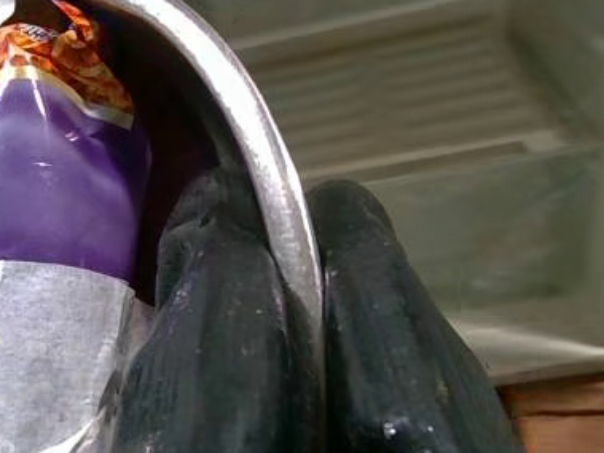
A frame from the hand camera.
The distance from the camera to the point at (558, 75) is 658 millimeters.
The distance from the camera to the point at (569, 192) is 650 millimeters.
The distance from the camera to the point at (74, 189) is 95 millimeters.
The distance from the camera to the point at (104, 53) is 105 millimeters.
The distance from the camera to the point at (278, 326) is 64 millimeters.
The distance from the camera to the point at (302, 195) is 82 millimeters.
